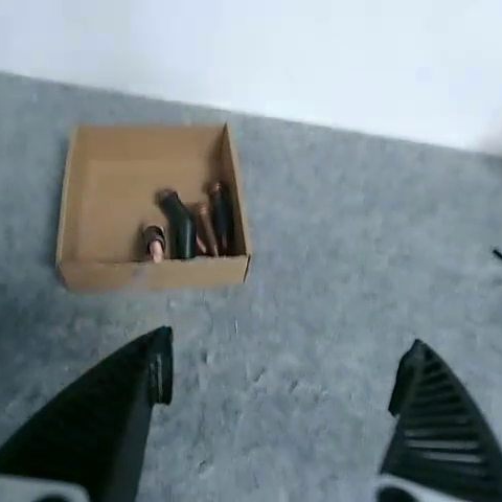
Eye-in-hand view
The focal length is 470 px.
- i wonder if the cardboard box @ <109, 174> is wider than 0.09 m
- Yes
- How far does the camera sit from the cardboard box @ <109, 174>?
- 0.464 m
